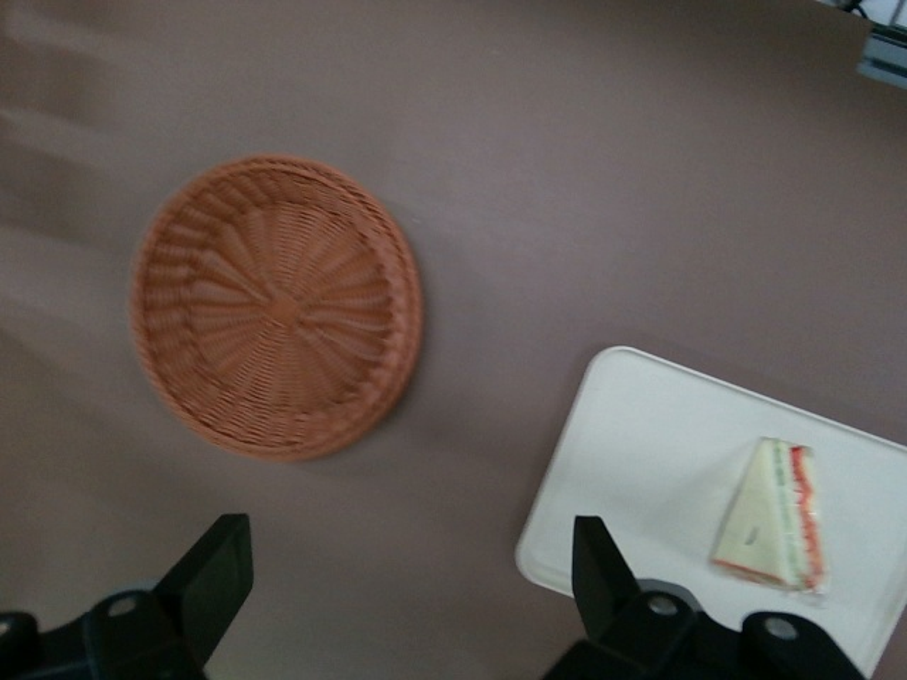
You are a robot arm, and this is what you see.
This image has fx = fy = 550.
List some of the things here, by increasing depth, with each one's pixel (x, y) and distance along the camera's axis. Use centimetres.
1. white plastic tray: [658, 449], 56.0 cm
2. brown wicker basket: [277, 305], 56.8 cm

